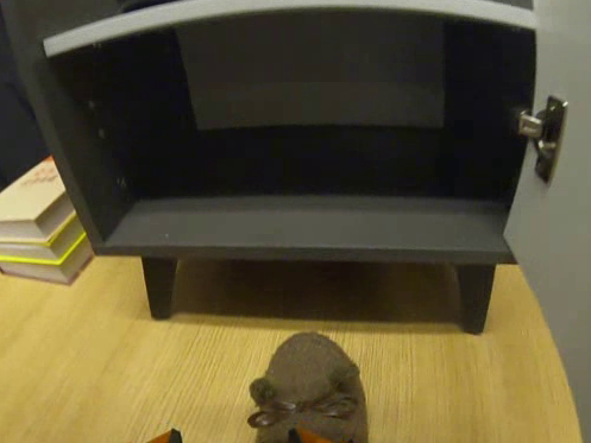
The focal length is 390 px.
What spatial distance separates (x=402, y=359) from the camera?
1.022 ft

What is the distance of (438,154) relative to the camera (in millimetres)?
400

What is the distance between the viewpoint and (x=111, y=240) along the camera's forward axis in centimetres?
29.6

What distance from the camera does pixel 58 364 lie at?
0.304 metres

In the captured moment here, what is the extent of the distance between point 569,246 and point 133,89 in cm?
37.0

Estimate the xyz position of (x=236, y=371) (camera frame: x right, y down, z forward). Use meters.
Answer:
(-0.048, 0.145, 0.305)

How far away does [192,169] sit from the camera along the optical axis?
401mm

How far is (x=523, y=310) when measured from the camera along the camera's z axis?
0.355 m

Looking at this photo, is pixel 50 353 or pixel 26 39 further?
pixel 50 353

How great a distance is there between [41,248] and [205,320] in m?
0.227

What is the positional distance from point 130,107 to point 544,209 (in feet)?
1.130

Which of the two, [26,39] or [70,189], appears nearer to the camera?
[26,39]

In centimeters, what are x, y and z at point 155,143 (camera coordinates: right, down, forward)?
(-13.8, -9.6, 37.2)

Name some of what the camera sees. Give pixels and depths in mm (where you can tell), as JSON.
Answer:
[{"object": "slipper", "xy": [303, 405]}, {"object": "tabletop", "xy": [36, 369], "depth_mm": 295}]

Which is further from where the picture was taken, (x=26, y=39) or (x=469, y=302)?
(x=469, y=302)

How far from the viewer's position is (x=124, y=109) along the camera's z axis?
0.313 meters

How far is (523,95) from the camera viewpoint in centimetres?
24.0

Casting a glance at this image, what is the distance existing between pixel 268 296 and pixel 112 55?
308 millimetres
